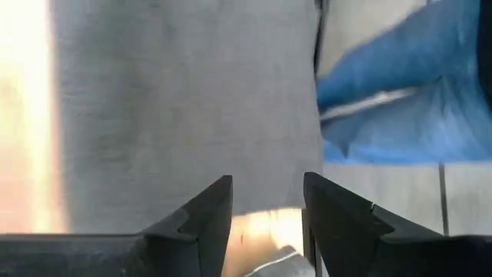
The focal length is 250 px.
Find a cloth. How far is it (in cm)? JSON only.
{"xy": [185, 84], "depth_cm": 17.4}
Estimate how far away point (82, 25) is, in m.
0.146
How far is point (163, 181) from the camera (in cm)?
16.5
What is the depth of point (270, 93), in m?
0.207
